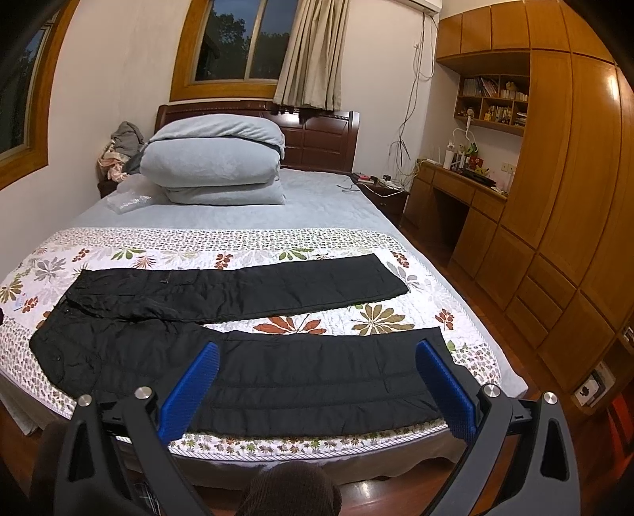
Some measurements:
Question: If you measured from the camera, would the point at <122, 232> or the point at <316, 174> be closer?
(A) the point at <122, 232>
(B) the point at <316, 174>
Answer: (A) the point at <122, 232>

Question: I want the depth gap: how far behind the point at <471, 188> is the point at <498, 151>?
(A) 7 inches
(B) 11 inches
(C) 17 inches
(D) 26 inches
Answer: (B) 11 inches

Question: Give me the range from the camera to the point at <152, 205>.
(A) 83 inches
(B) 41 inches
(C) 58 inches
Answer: (B) 41 inches

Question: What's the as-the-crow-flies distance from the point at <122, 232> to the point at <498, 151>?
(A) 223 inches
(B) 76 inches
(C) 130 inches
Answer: (C) 130 inches

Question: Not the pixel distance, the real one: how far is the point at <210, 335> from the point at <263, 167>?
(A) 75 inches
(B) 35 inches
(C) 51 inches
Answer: (B) 35 inches

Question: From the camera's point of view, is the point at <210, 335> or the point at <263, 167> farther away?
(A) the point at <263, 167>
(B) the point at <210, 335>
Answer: (A) the point at <263, 167>

